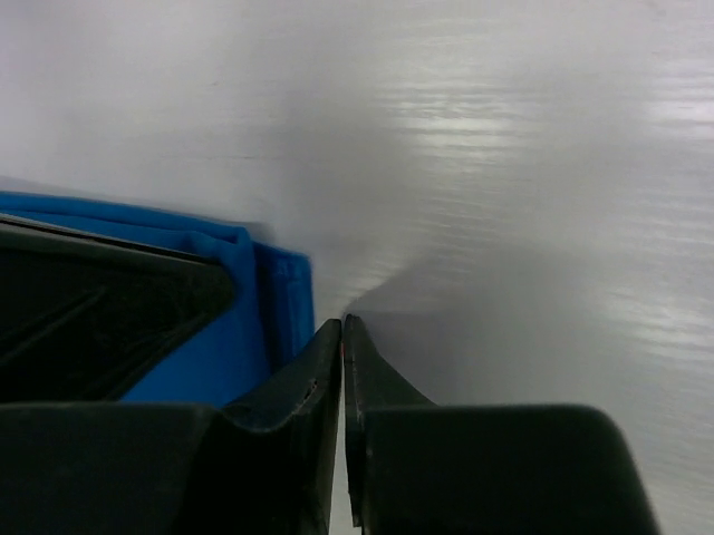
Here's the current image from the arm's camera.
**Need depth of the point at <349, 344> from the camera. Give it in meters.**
0.115m.

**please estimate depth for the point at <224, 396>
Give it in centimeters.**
16.3cm.

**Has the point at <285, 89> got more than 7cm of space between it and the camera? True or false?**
True.

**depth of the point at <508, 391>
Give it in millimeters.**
133mm.

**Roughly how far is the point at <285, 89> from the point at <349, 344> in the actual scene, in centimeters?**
8.5cm.

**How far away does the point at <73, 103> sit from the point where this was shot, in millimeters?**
185mm.

